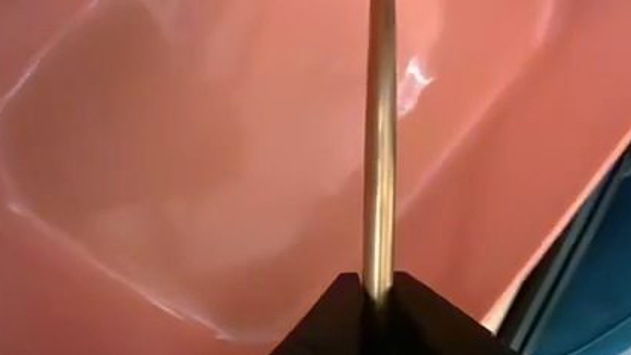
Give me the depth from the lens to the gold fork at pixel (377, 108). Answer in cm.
11 cm
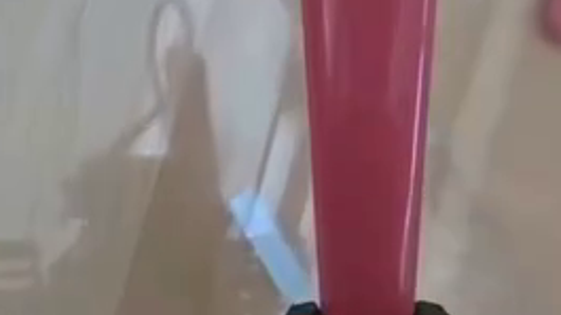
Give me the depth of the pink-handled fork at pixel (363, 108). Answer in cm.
9 cm
